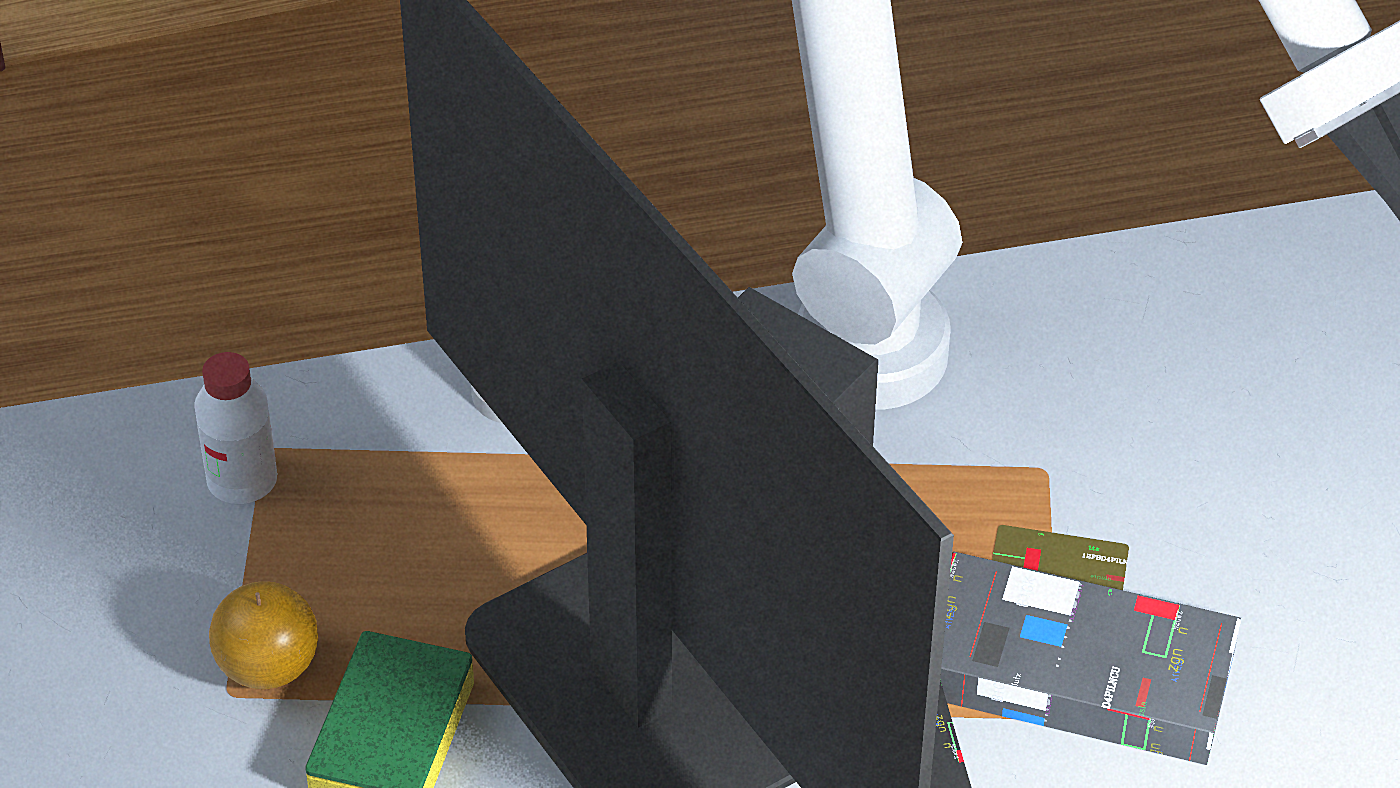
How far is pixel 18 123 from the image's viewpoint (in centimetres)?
360.3

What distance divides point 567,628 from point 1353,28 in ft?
2.025

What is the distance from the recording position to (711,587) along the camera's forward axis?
1.944m

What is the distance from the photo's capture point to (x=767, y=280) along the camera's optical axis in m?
3.451

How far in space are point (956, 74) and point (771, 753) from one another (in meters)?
1.710

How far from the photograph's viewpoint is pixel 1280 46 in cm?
369.3

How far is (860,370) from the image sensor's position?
2.173 meters

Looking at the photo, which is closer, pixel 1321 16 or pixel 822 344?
pixel 1321 16

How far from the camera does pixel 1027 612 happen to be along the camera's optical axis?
6.918 ft

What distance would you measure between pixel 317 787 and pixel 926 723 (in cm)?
45.5

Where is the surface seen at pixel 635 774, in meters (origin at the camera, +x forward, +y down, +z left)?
(2.055, 0.233, 0.039)

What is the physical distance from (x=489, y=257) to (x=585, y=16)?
67.68 inches

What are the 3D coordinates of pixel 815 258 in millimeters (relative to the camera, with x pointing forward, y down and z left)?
(2197, -89, -75)

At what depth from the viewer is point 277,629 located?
206.9 centimetres

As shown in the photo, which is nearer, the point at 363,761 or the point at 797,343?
the point at 363,761

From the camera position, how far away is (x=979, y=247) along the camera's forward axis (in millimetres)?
3484

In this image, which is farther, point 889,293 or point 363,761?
point 889,293

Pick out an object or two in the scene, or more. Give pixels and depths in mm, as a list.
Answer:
- box (1085, 657): 2085 mm
